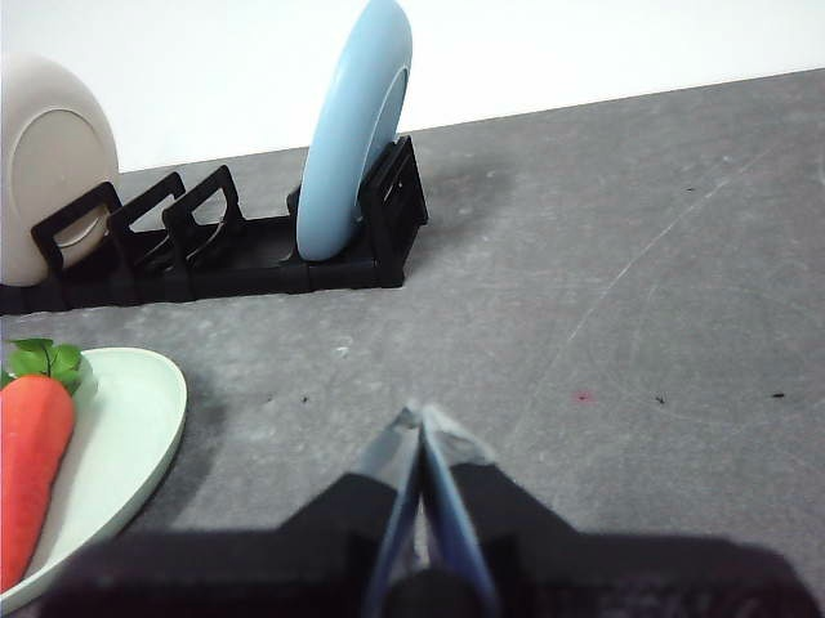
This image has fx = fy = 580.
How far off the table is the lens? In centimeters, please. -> 21.7cm
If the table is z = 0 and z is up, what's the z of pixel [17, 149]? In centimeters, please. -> 13.8cm
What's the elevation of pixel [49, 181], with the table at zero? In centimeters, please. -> 10.3cm
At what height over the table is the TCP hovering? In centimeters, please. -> 12.3cm
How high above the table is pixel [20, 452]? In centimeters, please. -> 3.2cm
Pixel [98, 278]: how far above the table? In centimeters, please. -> 2.2cm
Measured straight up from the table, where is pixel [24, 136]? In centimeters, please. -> 14.5cm
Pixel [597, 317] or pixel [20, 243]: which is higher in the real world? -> pixel [20, 243]
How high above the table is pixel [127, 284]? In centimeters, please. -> 1.9cm
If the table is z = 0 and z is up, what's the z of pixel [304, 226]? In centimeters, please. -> 6.6cm
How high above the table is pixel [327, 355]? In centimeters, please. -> 0.0cm
